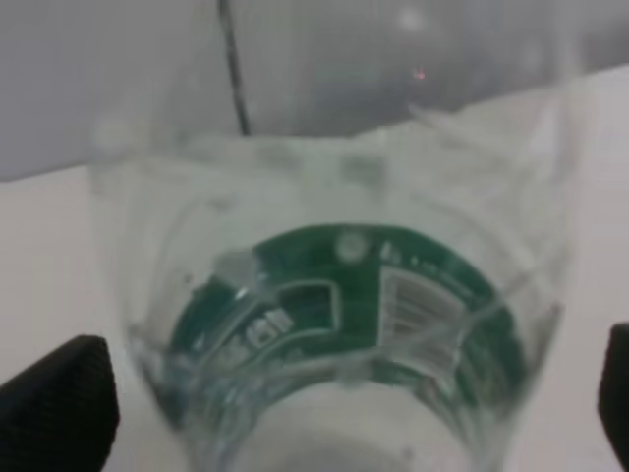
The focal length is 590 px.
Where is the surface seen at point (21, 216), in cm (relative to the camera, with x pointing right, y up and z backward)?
(-11.3, 0.9, -22.8)

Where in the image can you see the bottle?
(344, 294)

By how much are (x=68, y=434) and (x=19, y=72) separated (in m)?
0.222

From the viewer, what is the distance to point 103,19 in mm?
273

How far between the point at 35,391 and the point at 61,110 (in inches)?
8.72

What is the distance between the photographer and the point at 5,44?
0.264 metres

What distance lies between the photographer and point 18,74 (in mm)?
273

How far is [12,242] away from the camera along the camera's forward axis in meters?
0.212

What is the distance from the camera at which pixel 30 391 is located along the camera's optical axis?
3.87 inches

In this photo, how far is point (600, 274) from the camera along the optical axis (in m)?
0.200

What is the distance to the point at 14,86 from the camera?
27.5 centimetres

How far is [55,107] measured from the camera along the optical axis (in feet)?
0.937

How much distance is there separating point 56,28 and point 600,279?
0.246 meters

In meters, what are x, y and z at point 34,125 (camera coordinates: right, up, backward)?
(-0.135, 0.054, -0.286)
